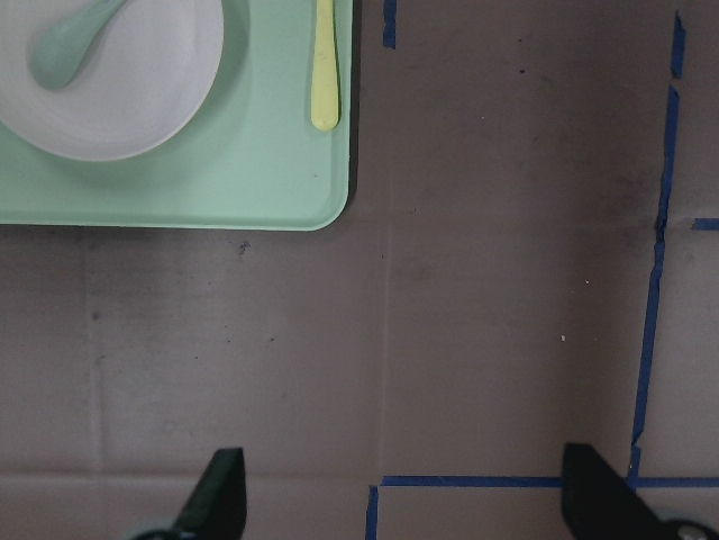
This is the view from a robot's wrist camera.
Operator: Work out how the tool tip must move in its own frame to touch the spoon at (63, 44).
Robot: 24.7 cm to the left / 20.6 cm up / 27.1 cm forward
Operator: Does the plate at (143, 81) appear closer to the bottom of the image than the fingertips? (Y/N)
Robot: N
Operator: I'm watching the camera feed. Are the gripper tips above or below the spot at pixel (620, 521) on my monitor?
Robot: above
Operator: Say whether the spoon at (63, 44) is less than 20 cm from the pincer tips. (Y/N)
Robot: N
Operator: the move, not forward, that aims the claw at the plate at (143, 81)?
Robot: 18.6 cm to the left / 17.8 cm up
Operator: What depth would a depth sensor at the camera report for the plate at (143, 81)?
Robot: about 41.5 cm
